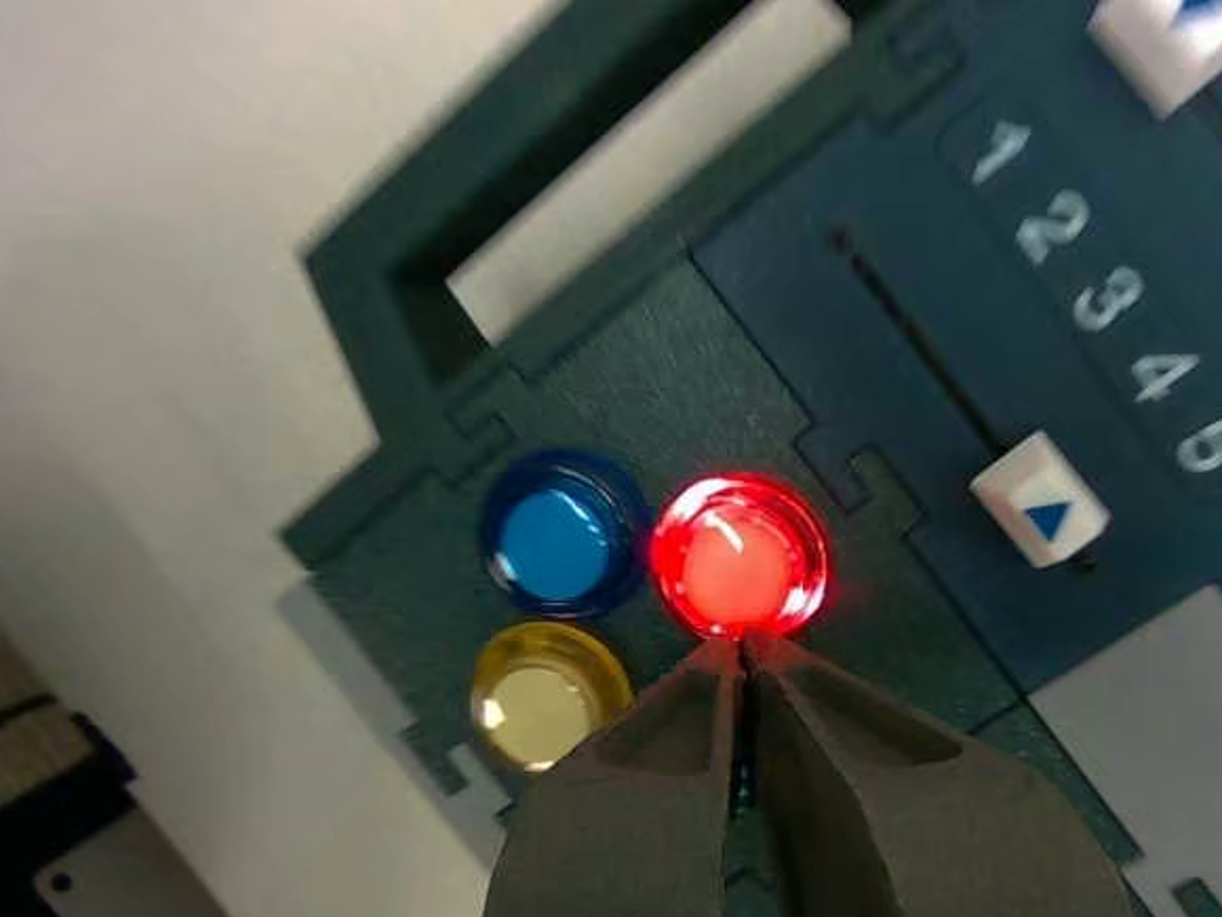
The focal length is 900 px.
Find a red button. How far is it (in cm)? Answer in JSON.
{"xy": [740, 559], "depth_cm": 16.0}
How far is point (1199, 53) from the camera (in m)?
0.127
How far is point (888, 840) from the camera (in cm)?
7.5
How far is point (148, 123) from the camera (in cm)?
25.8
